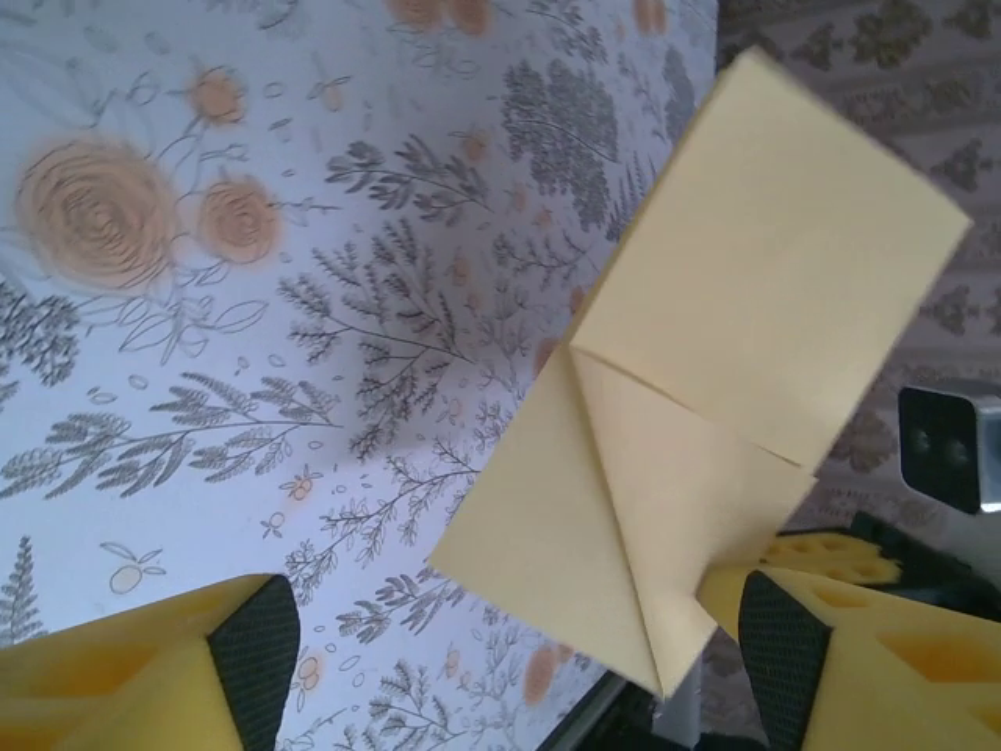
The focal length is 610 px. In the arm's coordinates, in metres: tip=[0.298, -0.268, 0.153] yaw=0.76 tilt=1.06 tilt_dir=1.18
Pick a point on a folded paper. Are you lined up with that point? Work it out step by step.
Folded paper: at (735, 360)
Spot straight below the gripper: (89, 483)
Error right in the image ≈ 0.129 m
Error up in the image ≈ 0.029 m
Image right, in the arm's axes = (cos(yaw), sin(yaw)) = (cos(0.76), sin(0.76)) = (0.725, 0.689)
Image up, in the arm's axes = (-sin(yaw), cos(yaw)) = (-0.689, 0.725)
Move = error right × image right + error up × image up = 0.129 × (0.725, 0.689) + 0.029 × (-0.689, 0.725) = (0.074, 0.110) m
New position = tip + move = (0.298, -0.268) + (0.074, 0.110) = (0.372, -0.158) m
Distance to move = √(0.074² + 0.110²) = 0.133 m
Lined up (within 0.02 m)? 0.133 ≥ 0.02, so no
